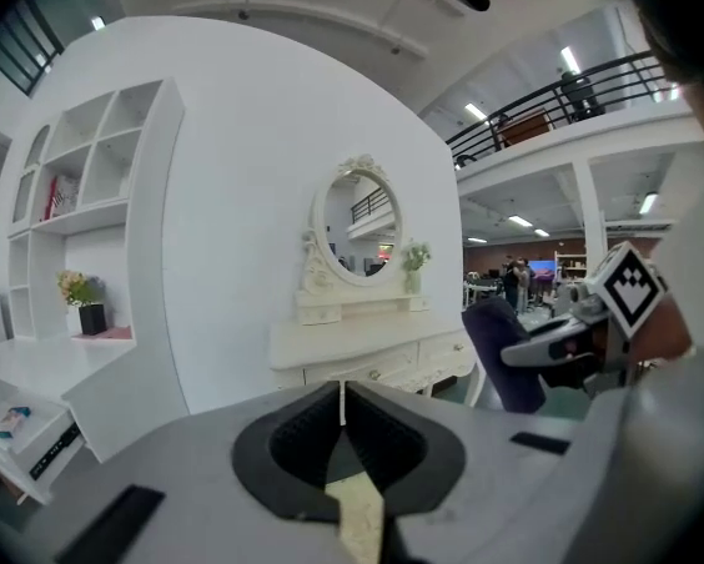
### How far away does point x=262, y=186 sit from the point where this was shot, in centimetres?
That's 78.7 centimetres.

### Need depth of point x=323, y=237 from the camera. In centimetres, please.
Depth: 86.6 centimetres.

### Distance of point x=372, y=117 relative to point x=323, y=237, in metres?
Estimated: 0.921 metres.

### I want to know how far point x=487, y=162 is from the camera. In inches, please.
Close to 96.5 inches.

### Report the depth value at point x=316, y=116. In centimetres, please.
Depth: 86.0 centimetres.

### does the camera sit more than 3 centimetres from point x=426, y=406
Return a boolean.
True

